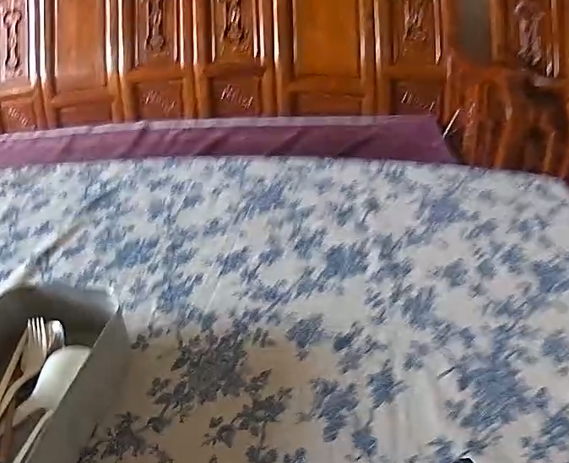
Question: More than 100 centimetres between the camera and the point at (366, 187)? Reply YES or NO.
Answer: NO

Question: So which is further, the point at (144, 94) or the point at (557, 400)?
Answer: point at (144, 94)

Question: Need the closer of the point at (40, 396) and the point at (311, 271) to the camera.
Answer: point at (40, 396)

